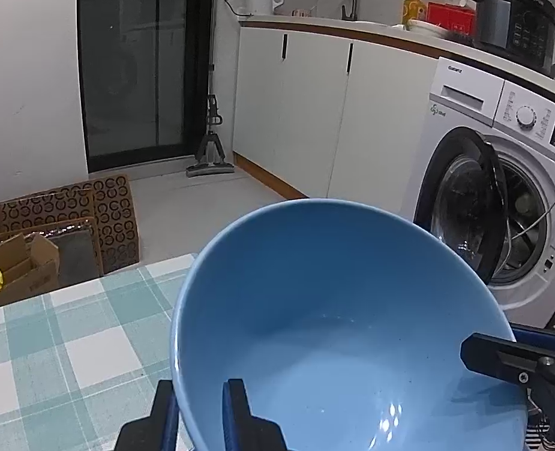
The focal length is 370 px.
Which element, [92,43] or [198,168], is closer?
[92,43]

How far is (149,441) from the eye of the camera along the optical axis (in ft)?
0.241

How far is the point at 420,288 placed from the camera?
7.97 inches

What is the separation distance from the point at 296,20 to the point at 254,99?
0.524m

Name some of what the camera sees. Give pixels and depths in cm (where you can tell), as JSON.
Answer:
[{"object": "large light blue bowl", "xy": [343, 352], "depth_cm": 21.2}, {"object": "washing machine", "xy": [523, 185]}]

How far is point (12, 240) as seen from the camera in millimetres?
773

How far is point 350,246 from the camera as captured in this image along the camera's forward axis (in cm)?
20.6

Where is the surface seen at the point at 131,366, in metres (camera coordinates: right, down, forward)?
(-0.163, 0.157, 0.368)

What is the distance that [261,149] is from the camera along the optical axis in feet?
6.359

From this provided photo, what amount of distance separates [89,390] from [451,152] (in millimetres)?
971

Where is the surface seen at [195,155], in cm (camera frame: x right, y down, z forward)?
(-44.2, -39.9, 201.0)

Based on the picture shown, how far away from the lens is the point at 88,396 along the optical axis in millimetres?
320

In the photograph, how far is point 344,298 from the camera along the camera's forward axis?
21.6 centimetres

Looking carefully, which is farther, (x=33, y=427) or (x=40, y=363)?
(x=40, y=363)

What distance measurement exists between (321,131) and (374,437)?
1482 millimetres

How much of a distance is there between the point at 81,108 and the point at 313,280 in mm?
1047

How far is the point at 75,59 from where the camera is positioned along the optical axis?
89.1 centimetres

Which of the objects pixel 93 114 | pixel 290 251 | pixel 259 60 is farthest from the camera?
pixel 259 60
